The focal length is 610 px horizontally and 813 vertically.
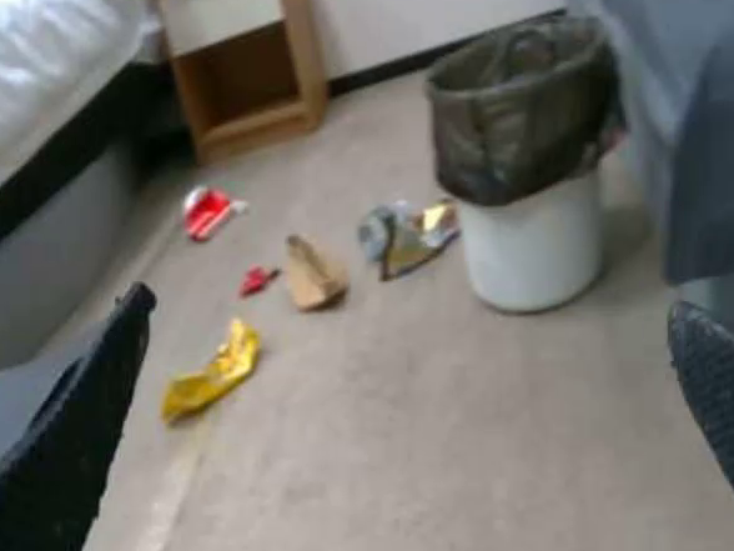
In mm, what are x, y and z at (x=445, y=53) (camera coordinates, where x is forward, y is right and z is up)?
(2100, 264, 563)

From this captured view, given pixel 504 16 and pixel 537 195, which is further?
pixel 504 16

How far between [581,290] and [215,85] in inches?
59.54

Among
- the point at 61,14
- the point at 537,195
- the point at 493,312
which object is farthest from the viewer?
the point at 61,14

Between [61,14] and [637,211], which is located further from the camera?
[61,14]

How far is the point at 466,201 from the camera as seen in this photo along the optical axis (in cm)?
85.3

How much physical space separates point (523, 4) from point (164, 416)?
1.602 metres

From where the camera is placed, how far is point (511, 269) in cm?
86.6

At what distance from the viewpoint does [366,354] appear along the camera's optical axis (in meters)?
0.928

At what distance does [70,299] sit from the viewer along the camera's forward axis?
1.394 m

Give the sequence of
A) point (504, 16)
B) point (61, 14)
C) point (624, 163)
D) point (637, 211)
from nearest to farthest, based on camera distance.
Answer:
point (637, 211) < point (624, 163) < point (61, 14) < point (504, 16)

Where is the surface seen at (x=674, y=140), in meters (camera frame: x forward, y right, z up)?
(0.604, 0.304, 0.099)

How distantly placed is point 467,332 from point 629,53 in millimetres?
370

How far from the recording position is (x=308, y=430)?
826mm

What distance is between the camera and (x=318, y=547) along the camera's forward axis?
667mm

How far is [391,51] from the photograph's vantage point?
212.0 centimetres

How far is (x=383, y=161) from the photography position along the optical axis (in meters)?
1.542

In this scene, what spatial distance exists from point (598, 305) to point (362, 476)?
388mm

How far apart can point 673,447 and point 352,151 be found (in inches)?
46.27

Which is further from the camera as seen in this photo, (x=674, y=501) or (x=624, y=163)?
(x=624, y=163)

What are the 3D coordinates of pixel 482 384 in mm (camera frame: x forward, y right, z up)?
(798, 152, -108)

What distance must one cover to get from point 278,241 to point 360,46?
3.144 feet

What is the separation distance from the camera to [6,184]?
1.255 metres
